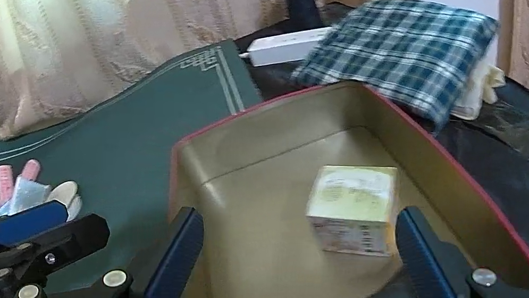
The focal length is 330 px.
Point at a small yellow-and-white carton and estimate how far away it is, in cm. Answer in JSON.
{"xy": [353, 205], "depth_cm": 19.7}
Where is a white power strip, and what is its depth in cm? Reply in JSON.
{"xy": [284, 46], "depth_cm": 48.0}
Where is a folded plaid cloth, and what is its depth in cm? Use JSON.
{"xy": [401, 56], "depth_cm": 29.5}
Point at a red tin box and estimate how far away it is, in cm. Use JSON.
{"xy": [460, 207], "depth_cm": 18.8}
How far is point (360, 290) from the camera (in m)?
0.195
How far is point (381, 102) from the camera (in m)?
0.262
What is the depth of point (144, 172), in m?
0.363
